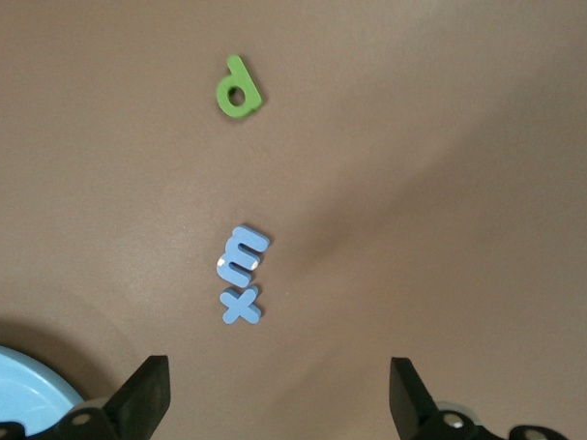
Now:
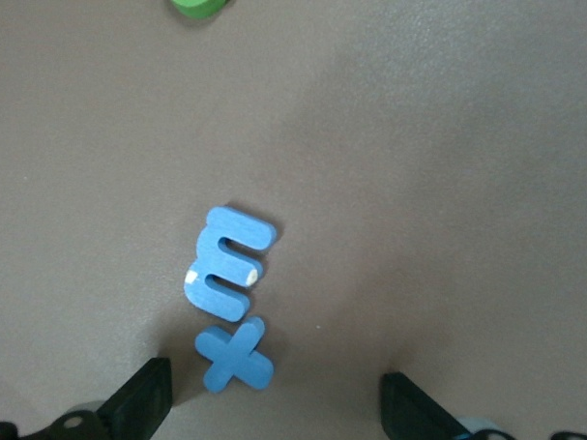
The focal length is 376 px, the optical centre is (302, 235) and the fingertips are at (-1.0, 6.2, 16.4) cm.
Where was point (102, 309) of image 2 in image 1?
[166, 273]
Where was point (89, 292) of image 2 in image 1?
[159, 263]
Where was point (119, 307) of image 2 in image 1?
[176, 273]
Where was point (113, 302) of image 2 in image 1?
[173, 269]
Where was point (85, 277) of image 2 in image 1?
[155, 254]
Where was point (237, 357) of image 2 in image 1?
[242, 306]
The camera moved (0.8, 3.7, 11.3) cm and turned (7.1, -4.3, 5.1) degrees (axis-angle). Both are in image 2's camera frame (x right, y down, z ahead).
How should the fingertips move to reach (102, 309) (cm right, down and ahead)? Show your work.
In image 1: (166, 273)
Lens distortion: small
With the camera's turn undone = (166, 273) rotated by (-7.1, 4.3, -5.1) degrees = (200, 330)
Parallax in x = 200 - 102 = 98 px
Pixels from centre = 200 - 302 = -102 px
Depth = (focal length * move right - pixels from centre * move ahead) / parallax = (376 * 0.8 - (-102) * 11.3) / 98 = (300.8 - (-1152.6)) / 98 = 1453.4 / 98 = 14.8 cm
Right of the camera = (x - centre x) * depth / focal length = (102 - 302) * 14.8 / 376 = -7.9 cm
Down from the camera = (y - centre y) * depth / focal length = (309 - 235) * 14.8 / 376 = 2.9 cm
From the fingertips = (right, down, depth) - fingertips = (-7.9, 2.9, 14.8) - (-1.0, 6.2, 16.4) = (-6.9, -3.3, -1.6) cm
Would the fingertips close on that exact spot? no
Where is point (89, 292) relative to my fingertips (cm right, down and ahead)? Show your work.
In image 1: (159, 263)
Lens distortion: small
With the camera's turn undone = (159, 263) rotated by (-7.1, 4.3, -5.1) degrees = (193, 321)
Parallax in x = 193 - 89 = 104 px
Pixels from centre = 193 - 302 = -109 px
Depth = (focal length * move right - pixels from centre * move ahead) / parallax = (376 * 0.8 - (-109) * 11.3) / 104 = (300.8 - (-1231.7)) / 104 = 1532.5 / 104 = 14.7 cm
Right of the camera = (x - centre x) * depth / focal length = (89 - 302) * 14.7 / 376 = -8.3 cm
Down from the camera = (y - centre y) * depth / focal length = (292 - 235) * 14.7 / 376 = 2.2 cm
From the fingertips = (right, down, depth) - fingertips = (-8.3, 2.2, 14.7) - (-1.0, 6.2, 16.4) = (-7.3, -4.0, -1.7) cm
Would the fingertips close on that exact spot? no
